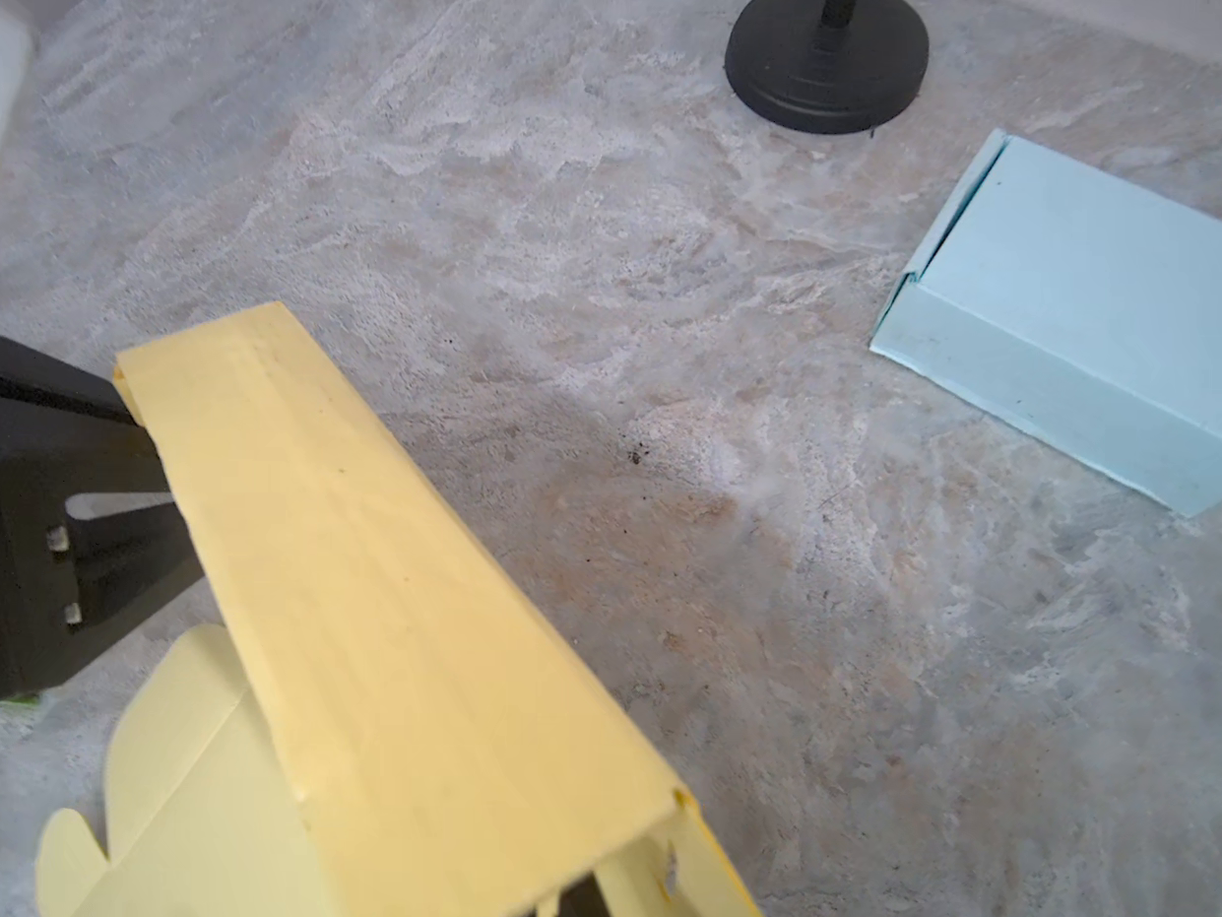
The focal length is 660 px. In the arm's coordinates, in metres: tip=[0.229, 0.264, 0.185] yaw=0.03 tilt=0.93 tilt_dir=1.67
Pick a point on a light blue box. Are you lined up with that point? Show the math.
Light blue box: at (1136, 330)
Spot straight below the gripper: (526, 910)
Gap right in the picture ≈ 0.245 m
Gap up in the picture ≈ 0.194 m
Picture right, in the arm's axes = (cos(yaw), sin(yaw)) = (cos(0.03), sin(0.03)) = (1.000, 0.030)
Picture up, in the arm's axes = (-sin(yaw), cos(yaw)) = (-0.030, 1.000)
Move = gap right * picture right + gap up * picture up = 0.245 * (1.000, 0.030) + 0.194 * (-0.030, 1.000) = (0.239, 0.201) m
Goal = tip + move = (0.229, 0.264) + (0.239, 0.201) = (0.468, 0.465) m
Distance to move = sqrt(0.239^2 + 0.201^2) = 0.312 m
Lined up (within 0.02 m)? 0.312 >= 0.02, so no
